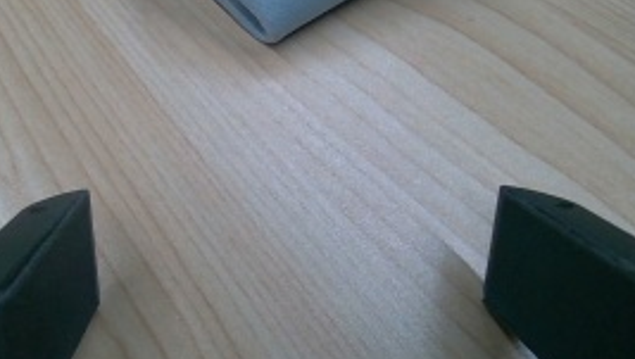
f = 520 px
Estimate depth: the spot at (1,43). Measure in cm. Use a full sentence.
The distance from the camera to the spot at (1,43) is 12.3 cm.
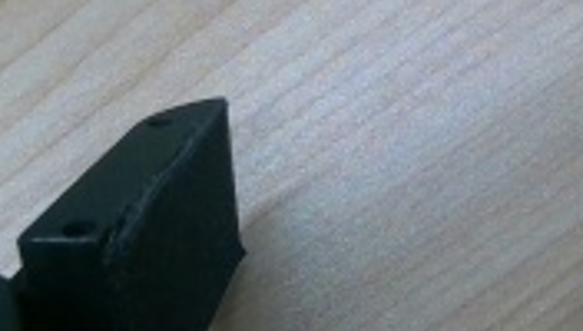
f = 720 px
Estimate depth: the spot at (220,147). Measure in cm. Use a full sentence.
The distance from the camera to the spot at (220,147) is 8.8 cm.
